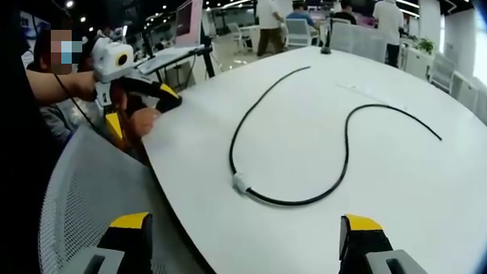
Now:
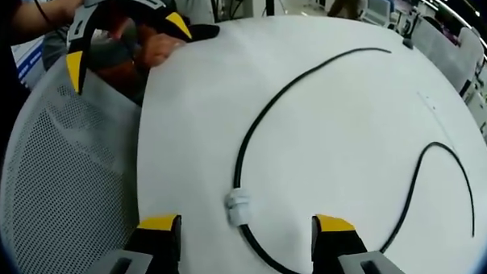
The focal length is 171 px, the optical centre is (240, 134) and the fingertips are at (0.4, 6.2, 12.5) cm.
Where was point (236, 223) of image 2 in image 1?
[244, 190]
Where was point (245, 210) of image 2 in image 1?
[245, 180]
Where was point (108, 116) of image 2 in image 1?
[126, 171]
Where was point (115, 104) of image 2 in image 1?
[128, 163]
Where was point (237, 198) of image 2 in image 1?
[238, 176]
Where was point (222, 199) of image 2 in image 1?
[229, 185]
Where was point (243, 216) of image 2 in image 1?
[245, 183]
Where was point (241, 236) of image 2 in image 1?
[250, 197]
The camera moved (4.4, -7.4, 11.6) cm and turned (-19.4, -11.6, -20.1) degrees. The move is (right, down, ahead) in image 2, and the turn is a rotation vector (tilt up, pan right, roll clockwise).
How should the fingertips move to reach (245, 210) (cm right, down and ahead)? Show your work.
Match in image 1: (245, 180)
Lens distortion: small
Without the rotation = (245, 180) rotated by (19.4, 11.6, 20.1) degrees = (273, 127)
Disparity in y = 127 - 210 = -83 px
Pixels from centre = 127 - 134 = -7 px
Depth = (focal length * move down - pixels from centre * move ahead) / disparity = (171 * (-7.4) - (-7) * 11.6) / (-83) = (-1265.4 - (-81.2)) / (-83) = -1184.2 / (-83) = 14.3 cm
Right of the camera: about 0.5 cm
Down from the camera: about 6.8 cm
From the fingertips = (right, down, depth) - fingertips = (0.5, 6.8, 14.3) - (0.4, 6.2, 12.5) = (0.1, 0.6, 1.8) cm
Between the fingers? no
